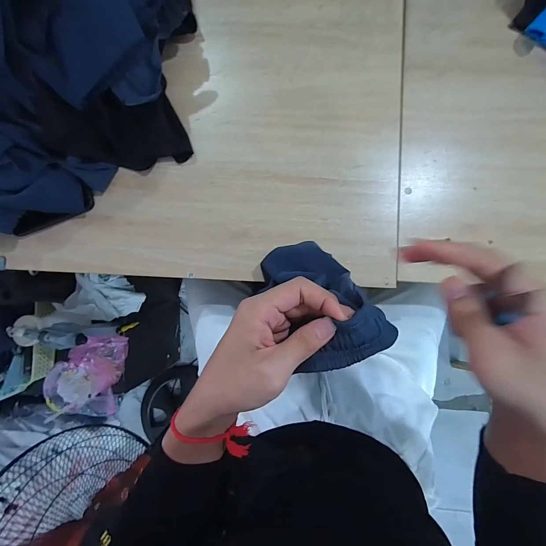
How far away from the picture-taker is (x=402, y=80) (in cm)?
50.4

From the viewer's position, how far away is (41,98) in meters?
0.428

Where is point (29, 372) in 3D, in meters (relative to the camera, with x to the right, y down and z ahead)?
(-0.671, 0.274, 0.805)

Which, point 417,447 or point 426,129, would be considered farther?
point 426,129

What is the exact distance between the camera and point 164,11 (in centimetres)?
45.6

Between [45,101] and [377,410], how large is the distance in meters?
0.669

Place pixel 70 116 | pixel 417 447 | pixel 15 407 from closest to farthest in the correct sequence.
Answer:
pixel 417 447
pixel 70 116
pixel 15 407

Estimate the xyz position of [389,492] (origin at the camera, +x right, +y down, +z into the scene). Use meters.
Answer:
(0.135, 0.255, 0.339)

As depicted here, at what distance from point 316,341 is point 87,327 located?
747mm

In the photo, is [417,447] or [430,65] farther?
[430,65]

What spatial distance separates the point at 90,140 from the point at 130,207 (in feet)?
0.397

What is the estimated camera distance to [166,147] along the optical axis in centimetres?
51.3

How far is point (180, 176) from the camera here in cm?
50.5

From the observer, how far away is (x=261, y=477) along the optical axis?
13.63 inches

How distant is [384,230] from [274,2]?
0.467m

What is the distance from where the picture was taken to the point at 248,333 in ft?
0.753

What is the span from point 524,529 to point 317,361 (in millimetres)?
301

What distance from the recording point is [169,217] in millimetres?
503

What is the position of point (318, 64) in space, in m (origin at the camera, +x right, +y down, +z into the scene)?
(0.080, -0.368, 0.514)

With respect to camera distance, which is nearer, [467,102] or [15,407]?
[467,102]

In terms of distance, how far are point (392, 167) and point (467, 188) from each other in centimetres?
12.9

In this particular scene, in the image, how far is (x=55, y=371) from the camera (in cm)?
71.7

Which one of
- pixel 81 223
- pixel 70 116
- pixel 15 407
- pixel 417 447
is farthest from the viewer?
pixel 15 407
